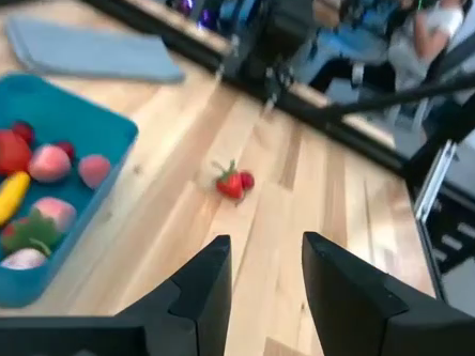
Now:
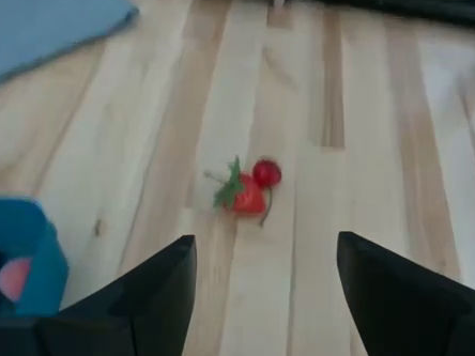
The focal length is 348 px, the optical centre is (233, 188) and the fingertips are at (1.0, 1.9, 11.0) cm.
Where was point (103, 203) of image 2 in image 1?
[143, 159]
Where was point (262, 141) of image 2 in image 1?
[245, 166]
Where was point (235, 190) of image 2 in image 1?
[228, 177]
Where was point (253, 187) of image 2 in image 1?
[238, 181]
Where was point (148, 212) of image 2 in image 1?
[169, 174]
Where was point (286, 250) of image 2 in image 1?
[248, 222]
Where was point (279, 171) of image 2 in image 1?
[253, 182]
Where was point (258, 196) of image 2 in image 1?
[238, 188]
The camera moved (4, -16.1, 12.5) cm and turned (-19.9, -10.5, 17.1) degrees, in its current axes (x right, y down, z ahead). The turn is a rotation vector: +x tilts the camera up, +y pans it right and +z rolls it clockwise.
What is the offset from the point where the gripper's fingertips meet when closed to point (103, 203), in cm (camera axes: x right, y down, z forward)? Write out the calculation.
Match in image 1: (143, 159)
Lens distortion: small
With the camera's turn undone = (143, 159) rotated by (19.9, 10.5, -17.1) degrees = (181, 54)
Shift in y = 54 − 203 = -149 px
Pixels from centre = 54 − 188 = -134 px
Depth = (focal length × move down − pixels from centre × move ahead) / shift = (348 × (-16.1) − (-134) × 12.5) / (-149) = (-5602.8 − (-1675)) / (-149) = -3927.8 / (-149) = 26.4 cm
Right of the camera = (x − centre x) × depth / focal length = (103 − 233) × 26.4 / 348 = -9.9 cm
Down from the camera = (y − centre y) × depth / focal length = (203 − 188) × 26.4 / 348 = 1.1 cm
From the fingertips = (right, down, depth) − fingertips = (-9.9, 1.1, 26.4) − (1.0, 1.9, 11.0) = (-10.9, -0.8, 15.4) cm
Between the fingers? no
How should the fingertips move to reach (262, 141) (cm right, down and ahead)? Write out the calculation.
Match in image 1: (245, 166)
Lens distortion: small
With the camera's turn undone = (245, 166) rotated by (19.9, 10.5, -17.1) degrees = (286, 23)
Shift in y = 23 − 141 = -118 px
Pixels from centre = 23 − 188 = -165 px
Depth = (focal length × move down − pixels from centre × move ahead) / shift = (348 × (-16.1) − (-165) × 12.5) / (-118) = (-5602.8 − (-2062.5)) / (-118) = -3540.3 / (-118) = 30.0 cm
Right of the camera = (x − centre x) × depth / focal length = (262 − 233) × 30.0 / 348 = 2.5 cm
Down from the camera = (y − centre y) × depth / focal length = (141 − 188) × 30.0 / 348 = -4.1 cm
From the fingertips = (right, down, depth) − fingertips = (2.5, -4.1, 30.0) − (1.0, 1.9, 11.0) = (1.5, -6.0, 19.0) cm
Between the fingers? no
